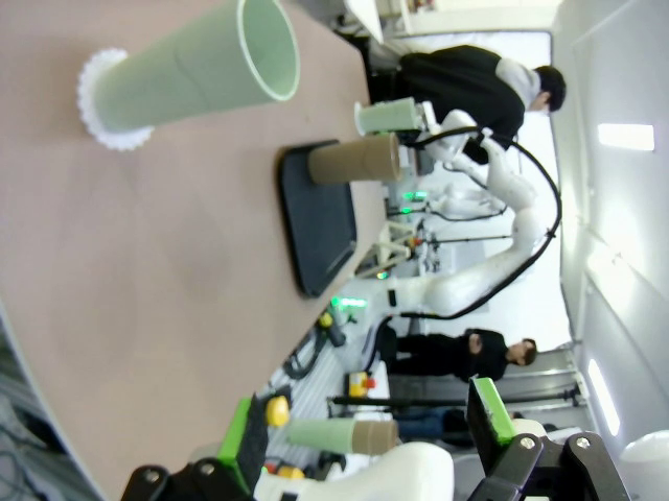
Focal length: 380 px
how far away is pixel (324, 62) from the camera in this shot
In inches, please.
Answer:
approximately 31.5in
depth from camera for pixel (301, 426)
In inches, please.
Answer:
approximately 37.8in
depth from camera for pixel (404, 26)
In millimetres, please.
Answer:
approximately 3446mm
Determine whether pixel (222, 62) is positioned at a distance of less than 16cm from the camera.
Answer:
no
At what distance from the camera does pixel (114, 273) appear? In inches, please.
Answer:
approximately 11.7in
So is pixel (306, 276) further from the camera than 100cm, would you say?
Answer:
no
